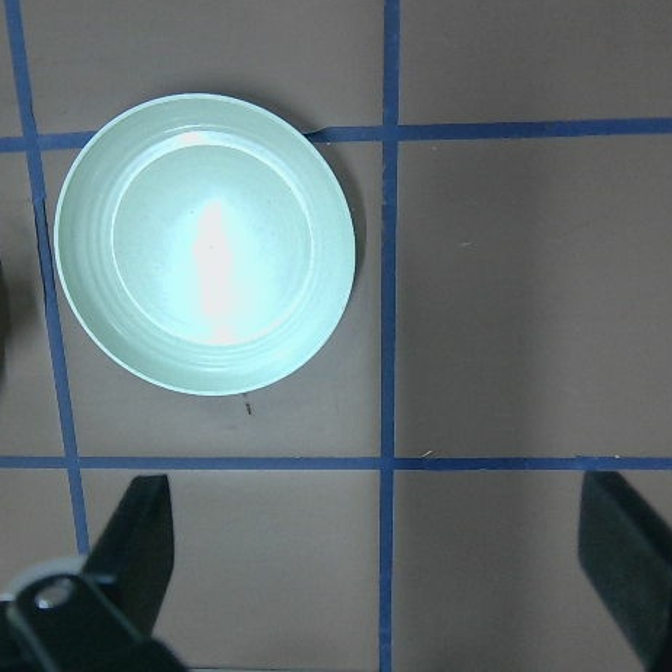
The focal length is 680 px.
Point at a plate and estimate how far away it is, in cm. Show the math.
Location: (205, 250)
Edges: (54, 245), (354, 245)
Apparent size = 354 - 54 = 300 px
Real size: about 19.5 cm
Distance from the camera = focal length * real size / apparent size = 680 * 19.5 / 300 = 44.2 cm
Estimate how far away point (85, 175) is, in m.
0.43
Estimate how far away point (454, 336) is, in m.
0.47
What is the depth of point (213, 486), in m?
0.52
